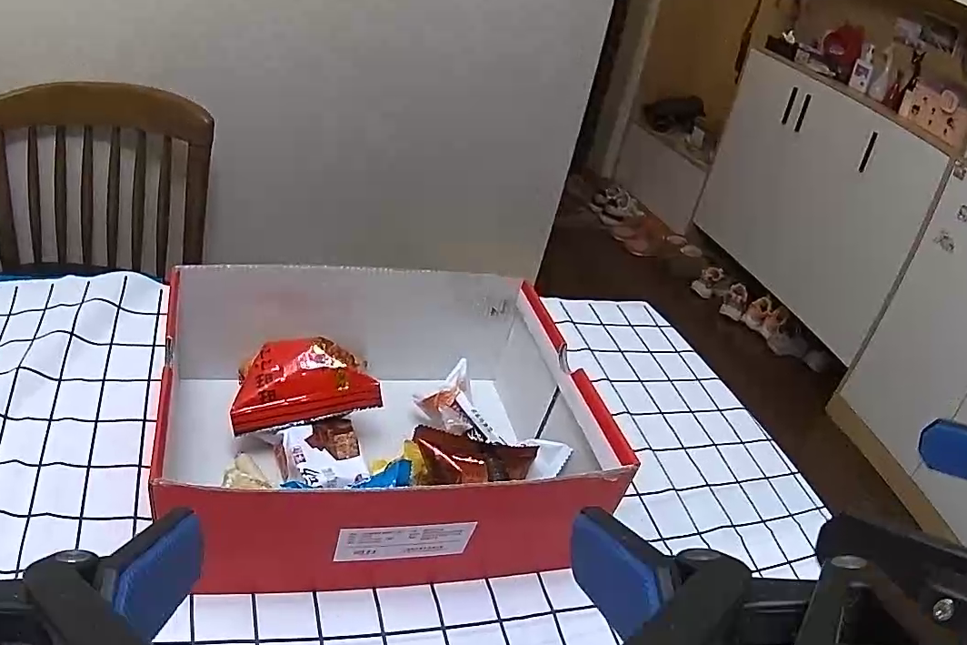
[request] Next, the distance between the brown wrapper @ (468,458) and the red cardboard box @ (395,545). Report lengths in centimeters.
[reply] 7.6
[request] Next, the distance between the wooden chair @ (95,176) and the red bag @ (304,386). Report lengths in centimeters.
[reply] 88.2
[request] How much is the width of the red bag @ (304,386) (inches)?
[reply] 2.4
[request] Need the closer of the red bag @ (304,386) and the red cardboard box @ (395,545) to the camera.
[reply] red cardboard box
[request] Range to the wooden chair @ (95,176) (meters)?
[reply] 1.124
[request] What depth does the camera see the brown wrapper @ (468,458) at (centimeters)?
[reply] 41.4
